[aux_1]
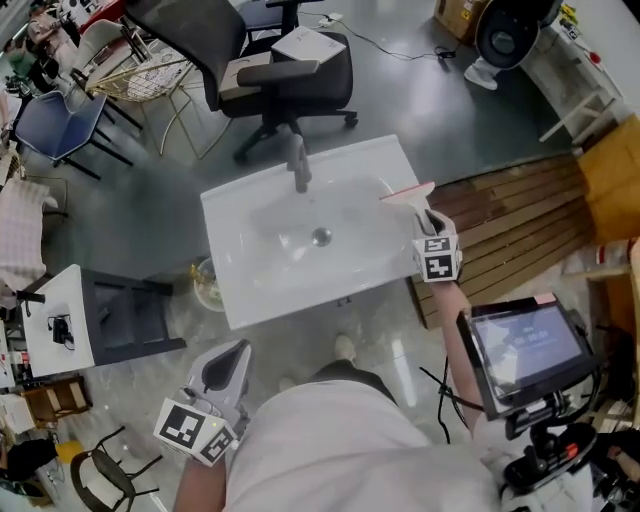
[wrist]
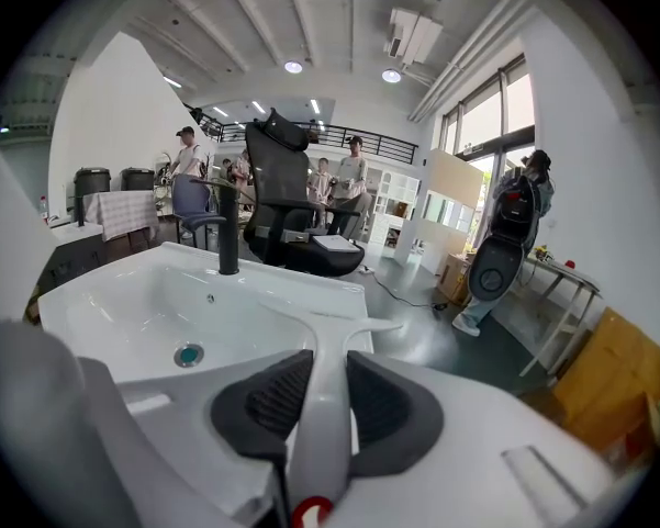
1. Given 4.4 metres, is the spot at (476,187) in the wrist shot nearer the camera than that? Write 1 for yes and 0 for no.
1
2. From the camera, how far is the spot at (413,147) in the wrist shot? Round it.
about 4.9 metres
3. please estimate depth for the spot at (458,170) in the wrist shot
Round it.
about 2.0 metres
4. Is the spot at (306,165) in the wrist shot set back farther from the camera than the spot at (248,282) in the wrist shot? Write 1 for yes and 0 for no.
1
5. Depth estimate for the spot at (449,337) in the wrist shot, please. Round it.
about 1.0 metres
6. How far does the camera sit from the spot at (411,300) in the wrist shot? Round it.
about 1.6 metres
